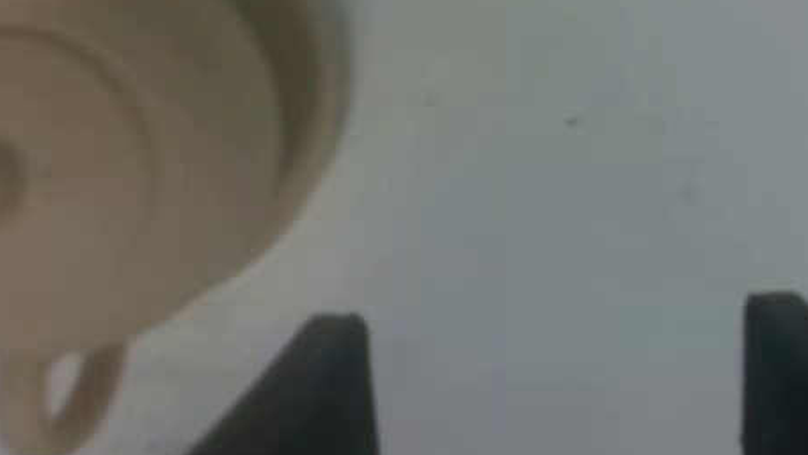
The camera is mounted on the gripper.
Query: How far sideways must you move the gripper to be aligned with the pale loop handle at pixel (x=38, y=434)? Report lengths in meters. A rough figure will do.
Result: Should be 0.12 m left.
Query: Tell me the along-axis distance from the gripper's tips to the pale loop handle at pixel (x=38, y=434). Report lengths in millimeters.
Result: Something like 134 mm.
